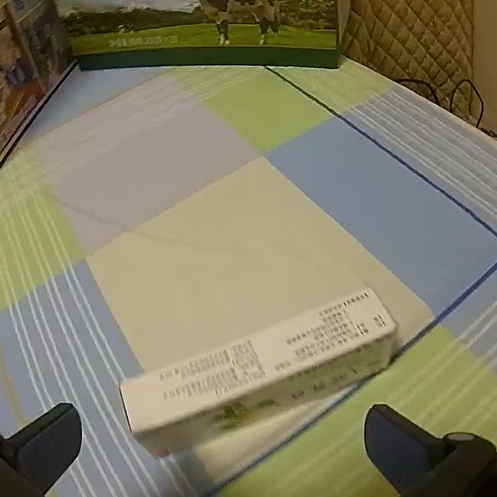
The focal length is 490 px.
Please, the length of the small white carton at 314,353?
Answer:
124 mm
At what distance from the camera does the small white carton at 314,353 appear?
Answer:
204 mm
